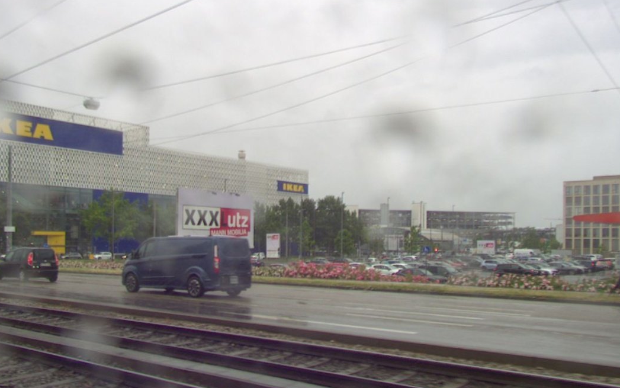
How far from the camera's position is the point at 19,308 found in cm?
1402

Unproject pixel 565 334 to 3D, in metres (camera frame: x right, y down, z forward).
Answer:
(4.61, 2.52, 11.36)

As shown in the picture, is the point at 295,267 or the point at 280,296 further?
the point at 295,267

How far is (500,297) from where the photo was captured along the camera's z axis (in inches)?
892

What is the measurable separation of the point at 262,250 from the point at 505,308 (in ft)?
23.9

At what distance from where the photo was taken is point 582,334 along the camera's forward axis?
1153 centimetres

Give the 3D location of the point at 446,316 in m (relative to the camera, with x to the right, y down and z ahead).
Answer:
(3.11, 2.76, 14.10)

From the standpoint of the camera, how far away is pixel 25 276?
2474 centimetres

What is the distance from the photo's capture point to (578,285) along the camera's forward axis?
26193 mm

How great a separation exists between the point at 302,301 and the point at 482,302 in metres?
5.98

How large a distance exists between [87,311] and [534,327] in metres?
10.1

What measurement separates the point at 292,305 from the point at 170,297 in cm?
432

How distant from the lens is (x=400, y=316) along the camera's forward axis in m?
13.7

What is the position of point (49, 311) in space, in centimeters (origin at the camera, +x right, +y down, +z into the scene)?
(-616, 268, 1315)

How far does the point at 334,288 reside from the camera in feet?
88.0

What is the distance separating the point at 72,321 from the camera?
12.2 m

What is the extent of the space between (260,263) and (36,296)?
6.79 metres

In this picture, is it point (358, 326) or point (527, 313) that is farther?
point (527, 313)

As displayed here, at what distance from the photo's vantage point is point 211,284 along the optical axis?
17.9 meters

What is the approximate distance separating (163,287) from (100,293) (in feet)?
7.02

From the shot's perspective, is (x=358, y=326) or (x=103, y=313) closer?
(x=358, y=326)

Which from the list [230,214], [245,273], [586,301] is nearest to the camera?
[245,273]

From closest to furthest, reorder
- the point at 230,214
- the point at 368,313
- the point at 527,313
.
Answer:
the point at 368,313 → the point at 527,313 → the point at 230,214
